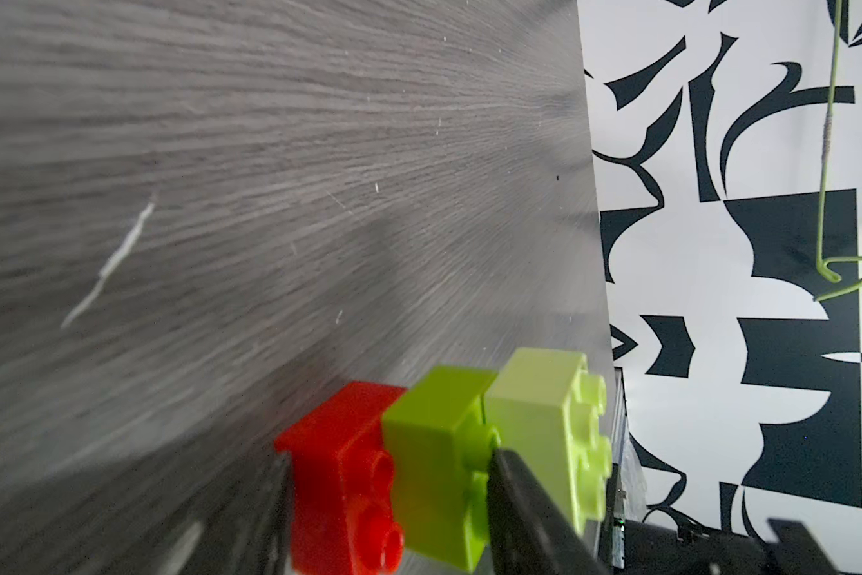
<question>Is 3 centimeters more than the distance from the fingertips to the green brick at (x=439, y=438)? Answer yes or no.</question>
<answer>Yes</answer>
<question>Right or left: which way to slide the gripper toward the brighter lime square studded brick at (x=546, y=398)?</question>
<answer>Right</answer>
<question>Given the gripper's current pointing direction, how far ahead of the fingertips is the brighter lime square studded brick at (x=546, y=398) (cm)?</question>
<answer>0.6 centimeters</answer>
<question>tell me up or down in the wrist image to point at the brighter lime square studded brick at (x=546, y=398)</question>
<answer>Up</answer>
